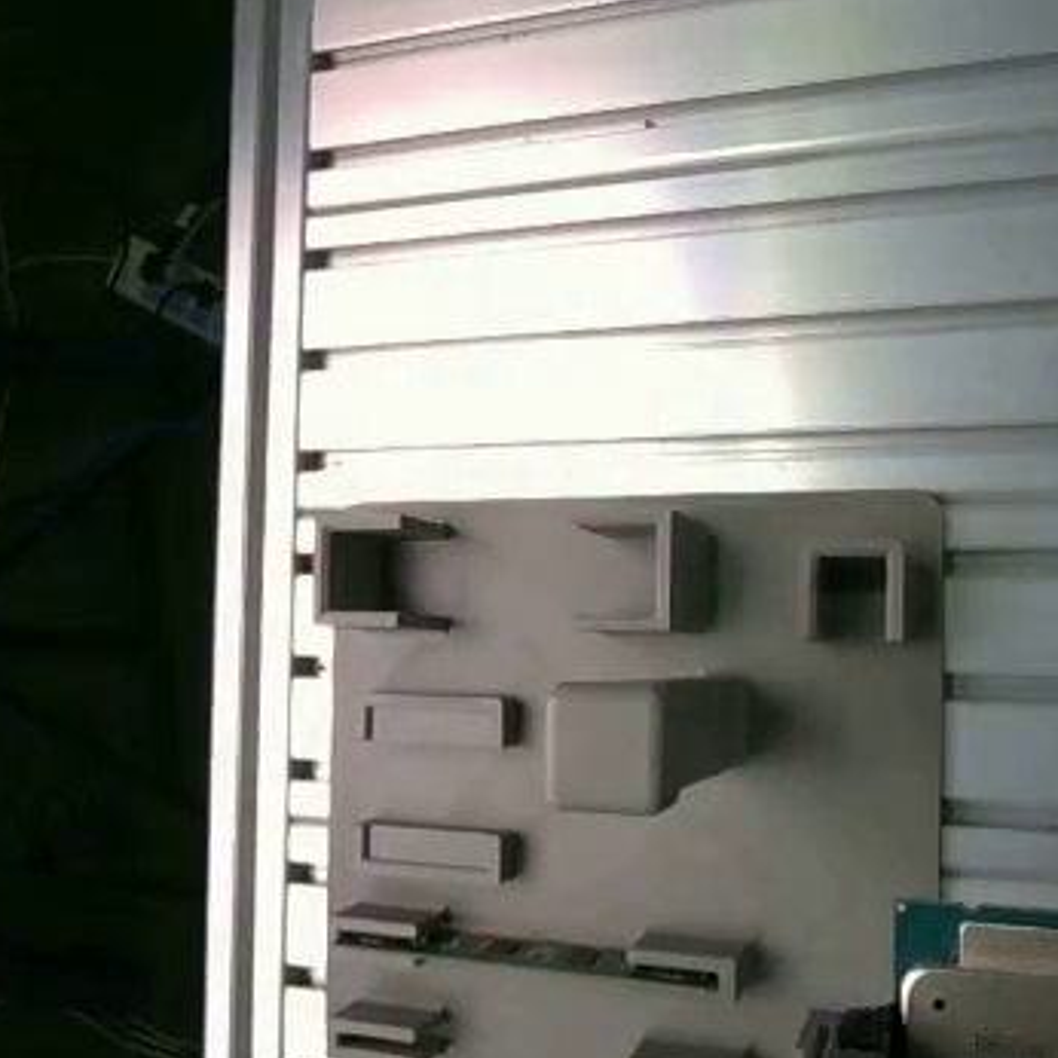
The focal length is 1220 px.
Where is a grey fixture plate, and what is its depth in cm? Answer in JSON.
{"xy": [781, 857], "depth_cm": 35.6}
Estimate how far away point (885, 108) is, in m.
0.362
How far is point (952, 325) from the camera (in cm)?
35.2
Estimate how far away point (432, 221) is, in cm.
41.0
